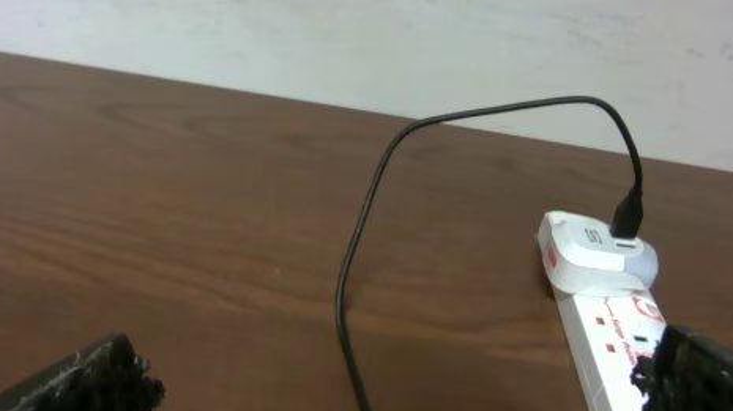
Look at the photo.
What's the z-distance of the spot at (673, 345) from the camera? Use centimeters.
8.8 centimeters
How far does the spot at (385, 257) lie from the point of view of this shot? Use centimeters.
39.1 centimeters
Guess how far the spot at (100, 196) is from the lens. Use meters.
0.416 meters
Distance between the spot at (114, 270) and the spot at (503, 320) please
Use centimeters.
26.5 centimeters
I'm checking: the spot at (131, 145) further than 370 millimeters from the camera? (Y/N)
Y
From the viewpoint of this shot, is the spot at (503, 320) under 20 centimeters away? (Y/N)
N
